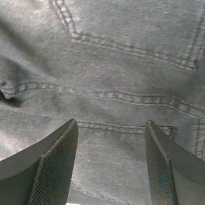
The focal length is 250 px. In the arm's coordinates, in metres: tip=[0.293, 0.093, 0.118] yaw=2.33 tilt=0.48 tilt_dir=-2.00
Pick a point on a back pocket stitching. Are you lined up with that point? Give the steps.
Back pocket stitching: pixel (120, 47)
Spot straight below the gripper: (135, 68)
Error right in the picture ≈ -0.014 m
Error up in the picture ≈ 0.020 m
Picture right, in the arm's axes = (cos(yaw), sin(yaw)) = (cos(2.33), sin(2.33)) = (-0.688, 0.725)
Picture up, in the arm's axes = (-sin(yaw), cos(yaw)) = (-0.725, -0.688)
Move = error right × picture right + error up × picture up = -0.014 × (-0.688, 0.725) + 0.020 × (-0.725, -0.688) = (-0.005, -0.024) m
Goal = tip + move = (0.293, 0.093) + (-0.005, -0.024) = (0.288, 0.069) m
Distance to move = √((-0.005)² + (-0.024)²) = 0.025 m
Lined up (within 0.02 m)? 0.025 ≥ 0.02, so no
